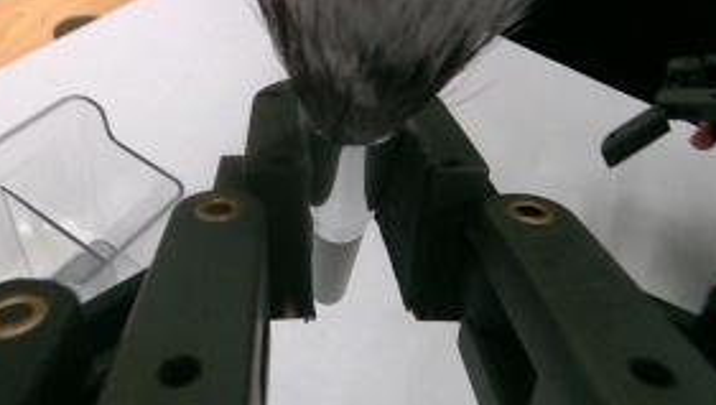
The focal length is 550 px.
Identify the one closer to the camera: point 538,128 or point 136,120.
point 136,120
For this image, determine the depth of point 29,64. [centimeters] No need to be exact. Number only.
35
Which is closer: point 228,57, point 411,199?
point 411,199
Which has the lower depth value, point 403,355 or point 602,202?
point 403,355
Using depth, how far is point 136,120 from point 29,64 in centimeters? No need to be exact. Number only.
9
